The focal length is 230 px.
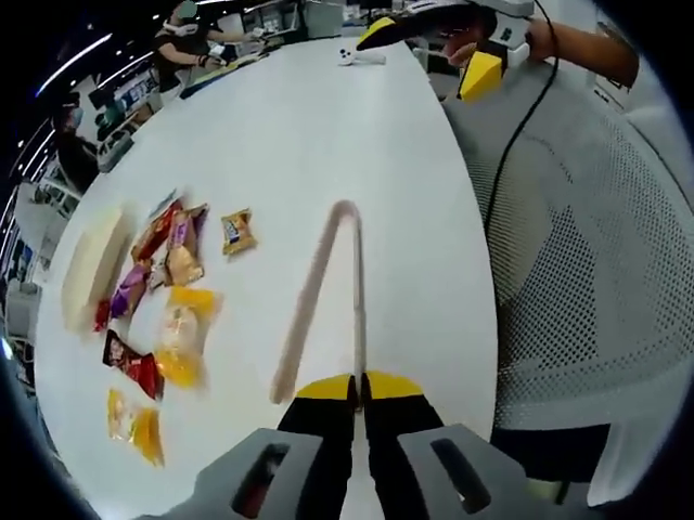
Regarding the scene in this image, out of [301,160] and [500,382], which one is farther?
[301,160]

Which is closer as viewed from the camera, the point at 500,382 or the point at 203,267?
the point at 500,382

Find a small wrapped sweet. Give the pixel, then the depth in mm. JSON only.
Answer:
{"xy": [238, 231], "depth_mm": 165}

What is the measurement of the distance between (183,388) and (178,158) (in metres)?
0.342

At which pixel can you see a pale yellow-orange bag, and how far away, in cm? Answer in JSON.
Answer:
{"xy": [184, 330], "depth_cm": 12.0}

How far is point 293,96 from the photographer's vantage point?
1.047 feet

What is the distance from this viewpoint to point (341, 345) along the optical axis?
0.131 meters

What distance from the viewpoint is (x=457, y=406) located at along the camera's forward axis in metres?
0.109

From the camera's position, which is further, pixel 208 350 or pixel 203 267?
pixel 203 267

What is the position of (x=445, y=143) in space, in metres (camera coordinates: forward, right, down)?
(0.225, 0.106, -0.143)

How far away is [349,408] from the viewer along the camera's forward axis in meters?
0.073

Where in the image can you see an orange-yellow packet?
(131,420)

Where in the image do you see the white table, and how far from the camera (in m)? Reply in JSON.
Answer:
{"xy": [293, 119], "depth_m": 0.267}

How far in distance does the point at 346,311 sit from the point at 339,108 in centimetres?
28.9

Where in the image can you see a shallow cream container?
(90, 265)

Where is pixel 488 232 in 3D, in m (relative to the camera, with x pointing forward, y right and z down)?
(0.178, 0.120, -0.030)

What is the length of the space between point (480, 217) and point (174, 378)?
0.888 ft

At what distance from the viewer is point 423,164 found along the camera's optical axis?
8.07 inches

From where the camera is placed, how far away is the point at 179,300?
136 mm

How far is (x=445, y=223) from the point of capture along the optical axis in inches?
6.69

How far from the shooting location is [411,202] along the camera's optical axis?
18.1 cm

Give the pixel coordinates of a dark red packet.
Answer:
(136,363)

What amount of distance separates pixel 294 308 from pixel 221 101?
1.877 ft
